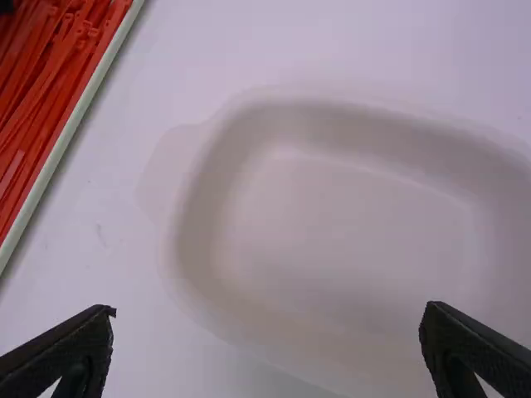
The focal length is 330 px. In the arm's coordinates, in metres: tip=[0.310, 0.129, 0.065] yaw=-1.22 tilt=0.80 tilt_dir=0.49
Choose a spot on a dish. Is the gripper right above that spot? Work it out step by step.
Dish: at (332, 112)
Spot straight below the gripper: (294, 320)
Offset right in the image ≈ 0.028 m
Offset up in the image ≈ 0.114 m
Image right, in the arm's axes = (cos(yaw), sin(yaw)) = (cos(-1.22), sin(-1.22)) = (0.344, -0.939)
Image up, in the arm's axes = (-sin(yaw), cos(yaw)) = (0.939, 0.344)
Move = offset right · image right + offset up · image up = 0.028 · (0.344, -0.939) + 0.114 · (0.939, 0.344) = (0.117, 0.013) m
New position = tip + move = (0.310, 0.129) + (0.117, 0.013) = (0.427, 0.142) m
Length of the move = √(0.117² + 0.013²) = 0.118 m
Lined up (within 0.02 m)? 0.118 ≥ 0.02, so no
